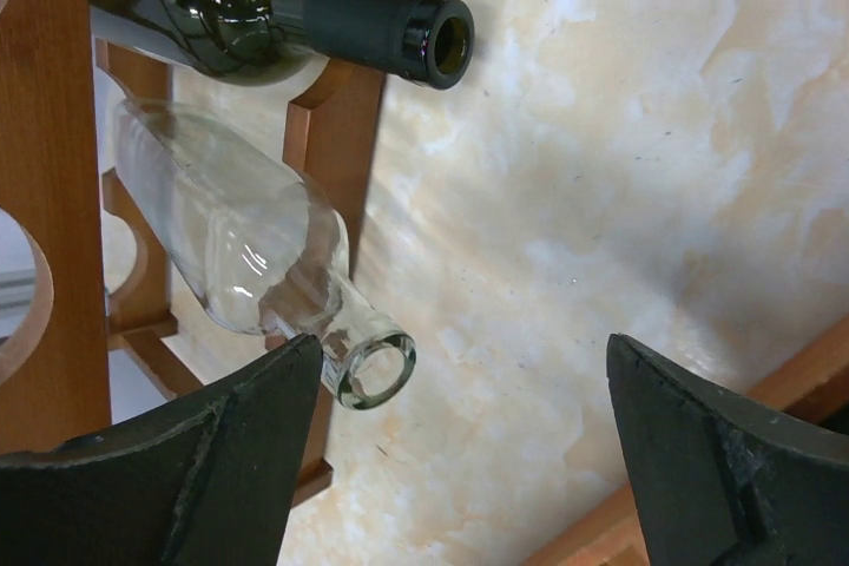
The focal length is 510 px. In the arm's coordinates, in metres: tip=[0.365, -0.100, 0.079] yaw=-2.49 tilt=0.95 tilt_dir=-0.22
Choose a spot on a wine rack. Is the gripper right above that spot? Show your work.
Wine rack: at (32, 374)
Spot straight below the gripper: (569, 310)
Offset right in the picture ≈ -0.114 m
Offset up in the picture ≈ -0.014 m
Picture right, in the arm's axes = (cos(yaw), sin(yaw)) = (cos(-2.49), sin(-2.49)) = (-0.795, -0.606)
Picture up, in the arm's axes = (-sin(yaw), cos(yaw)) = (0.606, -0.795)
Move = offset right * picture right + offset up * picture up = -0.114 * (-0.795, -0.606) + (-0.014) * (0.606, -0.795) = (0.082, 0.080) m
Target = tip + move = (0.365, -0.100) + (0.082, 0.080) = (0.447, -0.020) m
Length of the move = sqrt(0.082^2 + 0.080^2) = 0.115 m
Lined up (within 0.02 m)? 0.115 >= 0.02, so no
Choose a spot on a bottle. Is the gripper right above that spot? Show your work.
Bottle: at (239, 215)
Spot straight below the gripper: (569, 310)
Offset right in the picture ≈ -0.090 m
Offset up in the picture ≈ 0.036 m
Picture right, in the arm's axes = (cos(yaw), sin(yaw)) = (cos(-2.49), sin(-2.49)) = (-0.795, -0.606)
Picture up, in the arm's axes = (-sin(yaw), cos(yaw)) = (0.606, -0.795)
Move = offset right * picture right + offset up * picture up = -0.090 * (-0.795, -0.606) + 0.036 * (0.606, -0.795) = (0.093, 0.026) m
Target = tip + move = (0.365, -0.100) + (0.093, 0.026) = (0.458, -0.074) m
Length of the move = sqrt(0.093^2 + 0.026^2) = 0.097 m
Lined up (within 0.02 m)? 0.097 >= 0.02, so no
